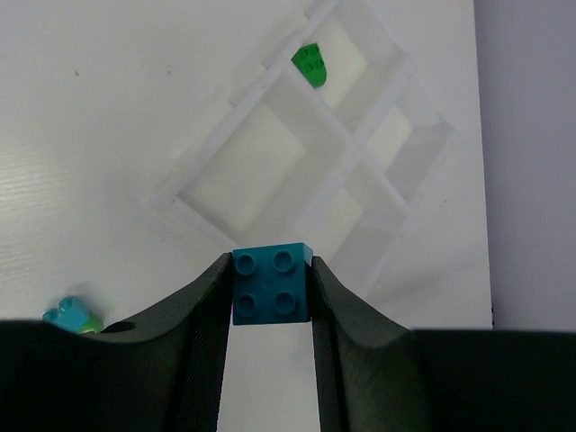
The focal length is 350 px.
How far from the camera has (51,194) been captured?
30.8cm

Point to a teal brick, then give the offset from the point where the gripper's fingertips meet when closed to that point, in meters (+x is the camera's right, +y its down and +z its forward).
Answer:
[271, 283], offset (0.000, 0.008, -0.012)

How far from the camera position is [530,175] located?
1.950 feet

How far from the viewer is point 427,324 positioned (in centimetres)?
58.2

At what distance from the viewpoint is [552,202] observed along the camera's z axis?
0.58 m

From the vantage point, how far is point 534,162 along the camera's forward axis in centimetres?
58.5

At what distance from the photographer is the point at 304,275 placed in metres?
0.14

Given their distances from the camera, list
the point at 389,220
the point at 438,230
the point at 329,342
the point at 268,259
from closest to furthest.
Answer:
the point at 329,342 → the point at 268,259 → the point at 389,220 → the point at 438,230

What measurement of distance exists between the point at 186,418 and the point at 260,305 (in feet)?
0.20

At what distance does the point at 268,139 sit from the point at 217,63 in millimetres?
97

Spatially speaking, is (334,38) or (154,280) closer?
(154,280)

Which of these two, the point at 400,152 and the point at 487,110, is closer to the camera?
the point at 400,152

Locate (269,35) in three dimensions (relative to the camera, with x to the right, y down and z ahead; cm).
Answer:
(-1.9, -20.7, 39.7)

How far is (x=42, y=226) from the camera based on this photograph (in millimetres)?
306

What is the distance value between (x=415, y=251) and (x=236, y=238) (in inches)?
11.91

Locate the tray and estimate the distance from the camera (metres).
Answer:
(253, 172), 0.400 metres

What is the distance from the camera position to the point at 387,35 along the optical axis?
1.441 ft

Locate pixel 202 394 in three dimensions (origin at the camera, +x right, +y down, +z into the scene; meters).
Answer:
(-0.022, 0.046, 0.091)

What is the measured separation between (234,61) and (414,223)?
0.35 m
